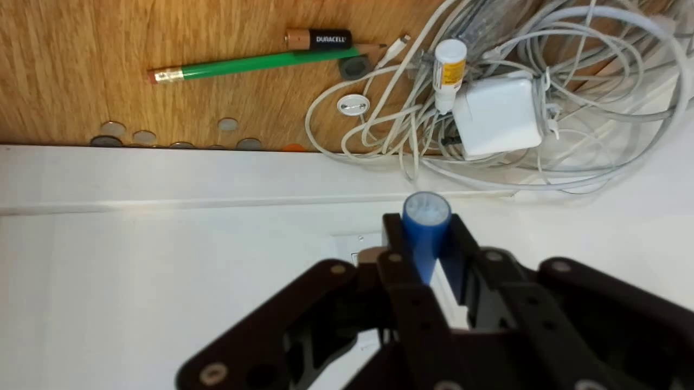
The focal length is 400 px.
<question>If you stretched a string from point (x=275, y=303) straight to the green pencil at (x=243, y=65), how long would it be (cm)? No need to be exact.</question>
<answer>Approximately 25 centimetres.</answer>
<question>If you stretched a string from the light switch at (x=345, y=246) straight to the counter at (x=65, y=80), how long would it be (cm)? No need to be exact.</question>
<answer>Approximately 27 centimetres.</answer>
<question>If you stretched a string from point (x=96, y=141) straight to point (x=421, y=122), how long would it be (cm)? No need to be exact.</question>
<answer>Approximately 31 centimetres.</answer>
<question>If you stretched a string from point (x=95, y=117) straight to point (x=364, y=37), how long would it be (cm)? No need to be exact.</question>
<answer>Approximately 23 centimetres.</answer>
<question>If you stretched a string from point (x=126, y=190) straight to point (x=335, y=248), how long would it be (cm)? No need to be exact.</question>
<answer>Approximately 20 centimetres.</answer>
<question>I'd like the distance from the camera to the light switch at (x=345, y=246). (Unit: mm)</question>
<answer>The camera is 416 millimetres from the light switch at (x=345, y=246).</answer>
